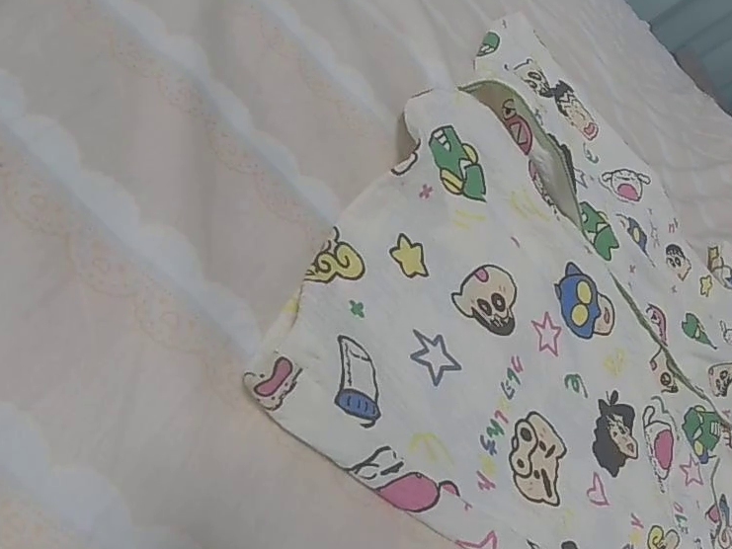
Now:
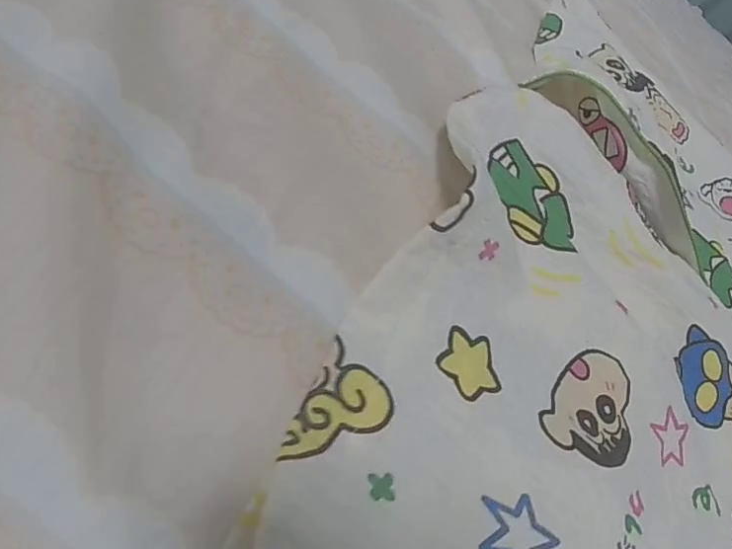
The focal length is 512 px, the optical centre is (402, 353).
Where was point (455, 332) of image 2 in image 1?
[402, 237]
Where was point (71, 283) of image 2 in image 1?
[194, 177]
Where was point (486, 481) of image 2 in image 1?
[416, 322]
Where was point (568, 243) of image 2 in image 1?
[481, 196]
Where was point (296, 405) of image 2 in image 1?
[313, 258]
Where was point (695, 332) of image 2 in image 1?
[572, 267]
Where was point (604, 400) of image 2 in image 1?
[497, 296]
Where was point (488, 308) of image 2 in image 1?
[423, 227]
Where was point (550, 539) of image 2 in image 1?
[455, 365]
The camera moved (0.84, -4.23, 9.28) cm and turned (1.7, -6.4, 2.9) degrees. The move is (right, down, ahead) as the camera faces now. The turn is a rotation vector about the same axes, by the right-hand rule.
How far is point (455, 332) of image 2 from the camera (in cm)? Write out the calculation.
In image 1: (402, 237)
Lens distortion: small
Without the rotation = (402, 237) rotated by (-1.7, 6.4, -2.9) degrees = (454, 251)
Shift in y = 251 - 332 = -81 px
Pixels from centre = 251 - 353 = -102 px
Depth = (focal length * move down - pixels from centre * move ahead) / shift = (512 * (-4.23) - (-102) * 9.28) / (-81) = (-2165.76 - (-946.56)) / (-81) = -1219.2 / (-81) = 15.1 cm
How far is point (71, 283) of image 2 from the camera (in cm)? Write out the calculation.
In image 1: (194, 177)
Lens distortion: too large to triangulate
Depth by eye ≈ 9.5 cm
